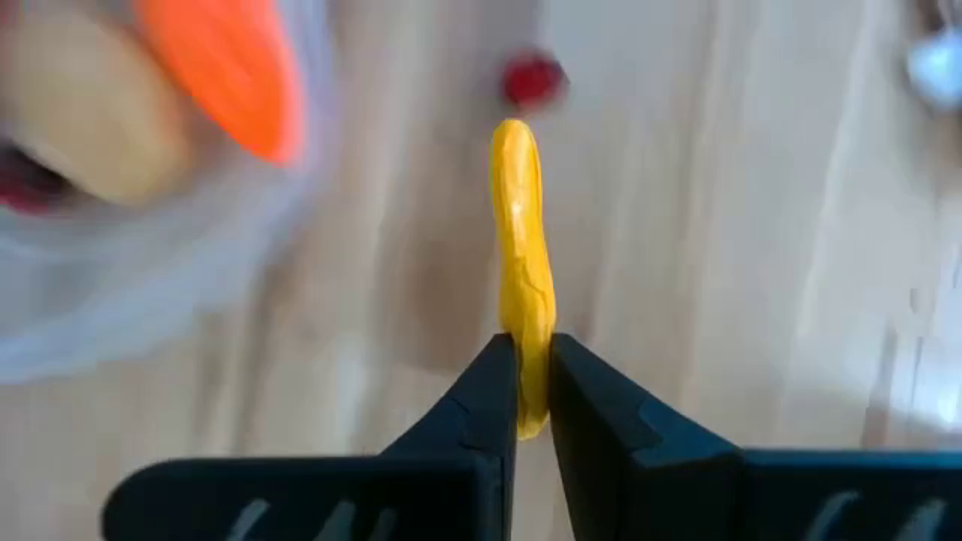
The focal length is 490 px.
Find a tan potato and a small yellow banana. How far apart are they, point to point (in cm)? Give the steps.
Tan potato: pixel (95, 114), depth: about 13.0 cm
Small yellow banana: pixel (526, 310), depth: about 9.8 cm
Offset in the image plane: about 12.4 cm
Depth offset = 13.0 - 9.8 = 3.2 cm
Distance = sqrt(offset in the image plane^2 + depth offset^2) = sqrt(12.4^2 + 3.2^2) = 12.8 cm
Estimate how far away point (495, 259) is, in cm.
18.7
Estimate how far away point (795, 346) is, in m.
0.206
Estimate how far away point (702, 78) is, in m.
0.194
